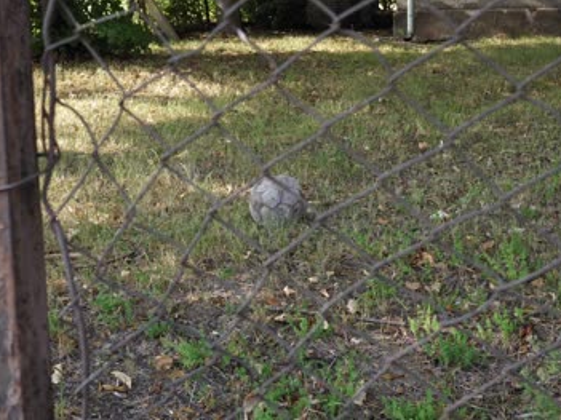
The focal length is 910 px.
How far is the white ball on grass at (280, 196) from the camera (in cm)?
394.5
